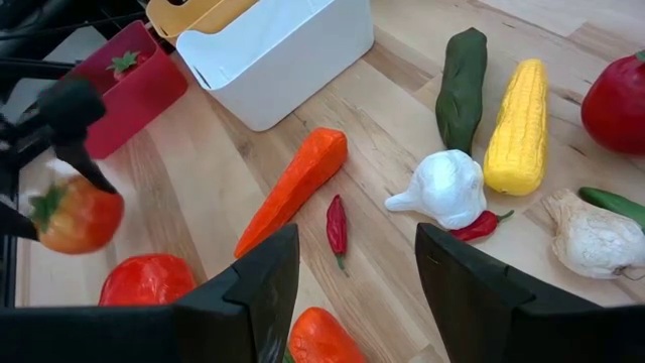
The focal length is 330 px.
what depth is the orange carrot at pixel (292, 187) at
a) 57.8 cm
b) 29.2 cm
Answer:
b) 29.2 cm
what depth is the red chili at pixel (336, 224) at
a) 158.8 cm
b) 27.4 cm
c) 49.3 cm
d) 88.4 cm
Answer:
b) 27.4 cm
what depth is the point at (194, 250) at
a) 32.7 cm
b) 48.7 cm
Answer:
a) 32.7 cm
